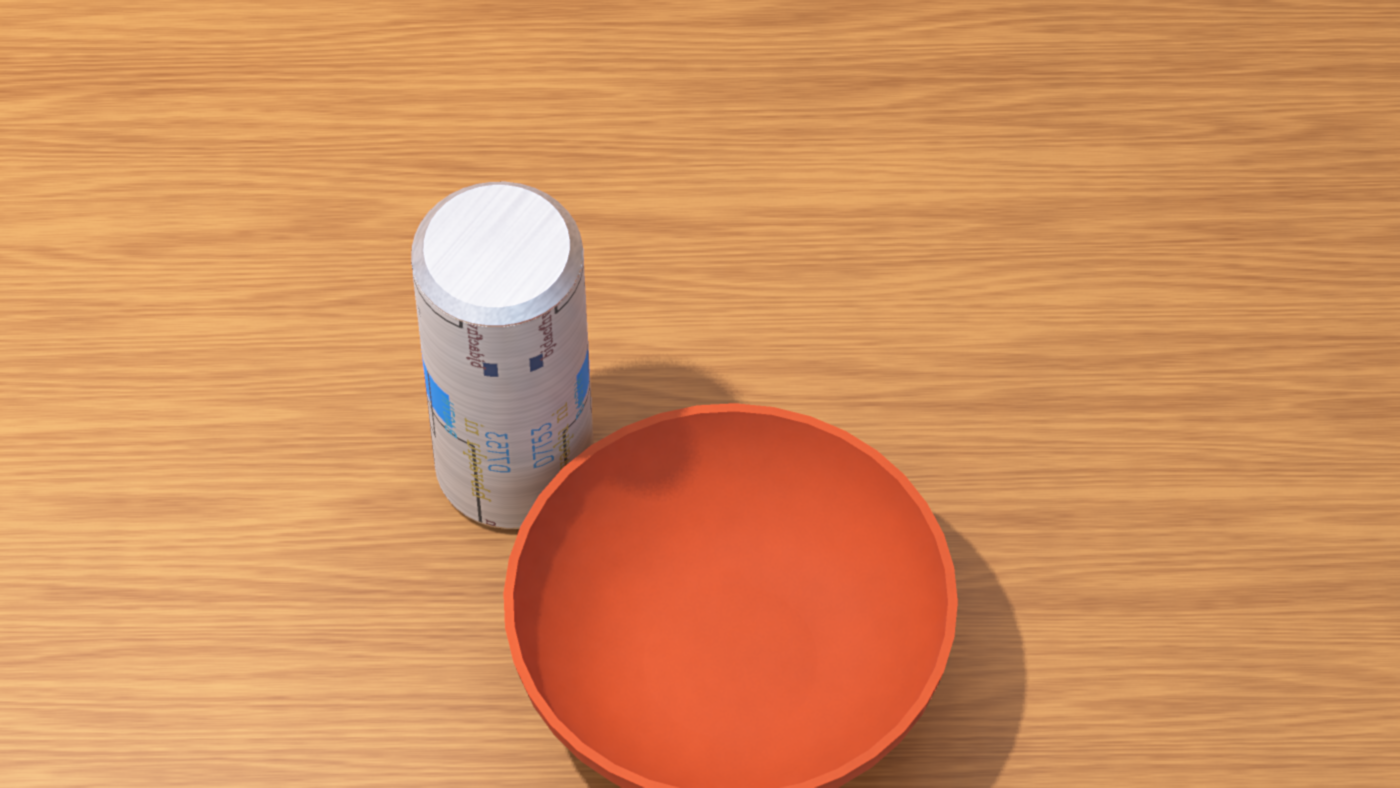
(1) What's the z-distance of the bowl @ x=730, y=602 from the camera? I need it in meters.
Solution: 1.45 m
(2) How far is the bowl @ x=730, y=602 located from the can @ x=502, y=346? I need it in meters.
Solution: 0.14 m
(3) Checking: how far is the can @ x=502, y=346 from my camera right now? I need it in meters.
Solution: 1.37 m
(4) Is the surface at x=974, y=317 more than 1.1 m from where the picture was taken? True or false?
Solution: true
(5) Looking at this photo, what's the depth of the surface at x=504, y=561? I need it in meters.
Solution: 1.47 m
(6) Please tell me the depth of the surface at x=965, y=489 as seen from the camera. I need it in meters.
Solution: 1.48 m
